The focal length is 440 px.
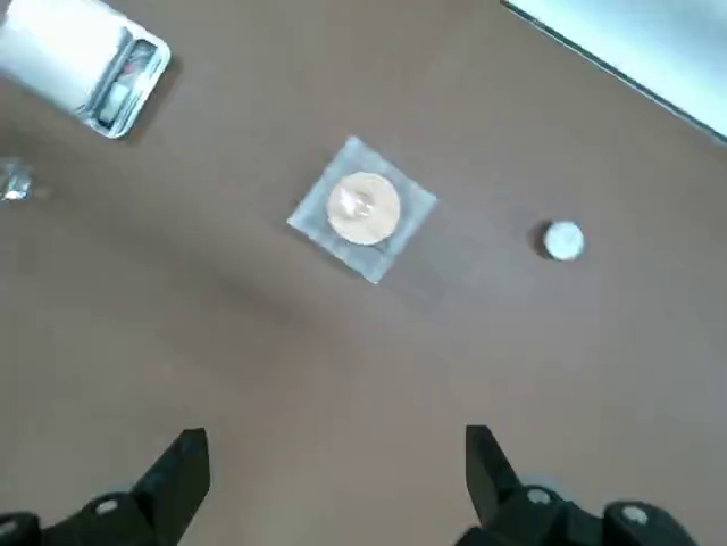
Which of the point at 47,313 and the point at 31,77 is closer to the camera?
the point at 31,77

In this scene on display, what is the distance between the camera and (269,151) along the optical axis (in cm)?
63.4

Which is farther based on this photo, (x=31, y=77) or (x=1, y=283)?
(x=1, y=283)

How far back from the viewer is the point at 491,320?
648 millimetres

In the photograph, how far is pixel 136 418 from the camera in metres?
0.654

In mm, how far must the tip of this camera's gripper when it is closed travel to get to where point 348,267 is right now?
492

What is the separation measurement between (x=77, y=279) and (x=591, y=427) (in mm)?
794

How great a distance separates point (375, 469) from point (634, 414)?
0.397 m

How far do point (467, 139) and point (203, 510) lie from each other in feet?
2.223

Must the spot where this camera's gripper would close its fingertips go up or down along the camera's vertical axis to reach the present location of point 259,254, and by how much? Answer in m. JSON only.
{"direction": "up", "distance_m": 0.085}

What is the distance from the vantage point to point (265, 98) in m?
0.630

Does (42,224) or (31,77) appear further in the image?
(42,224)

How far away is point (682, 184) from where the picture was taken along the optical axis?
0.637 meters

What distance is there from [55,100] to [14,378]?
0.407 metres

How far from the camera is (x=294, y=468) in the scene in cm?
65.9

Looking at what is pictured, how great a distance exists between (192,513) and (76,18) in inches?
27.86

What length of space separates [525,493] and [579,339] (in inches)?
24.44

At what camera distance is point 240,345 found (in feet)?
2.129

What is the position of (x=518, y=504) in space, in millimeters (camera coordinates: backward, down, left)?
(-94, 50, -33)

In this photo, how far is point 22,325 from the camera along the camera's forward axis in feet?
2.118

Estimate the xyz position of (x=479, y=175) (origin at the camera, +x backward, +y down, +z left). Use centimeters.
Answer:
(-63.7, -14.4, -16.6)

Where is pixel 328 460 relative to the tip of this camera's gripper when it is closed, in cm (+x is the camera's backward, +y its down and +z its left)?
(-50.2, 22.3, 4.6)

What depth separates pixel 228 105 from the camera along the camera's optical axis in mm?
630

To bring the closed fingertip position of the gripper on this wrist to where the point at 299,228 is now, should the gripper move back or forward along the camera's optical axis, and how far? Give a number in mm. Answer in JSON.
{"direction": "forward", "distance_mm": 361}

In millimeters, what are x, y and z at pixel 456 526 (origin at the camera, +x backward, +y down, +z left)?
(-664, 381, -138)
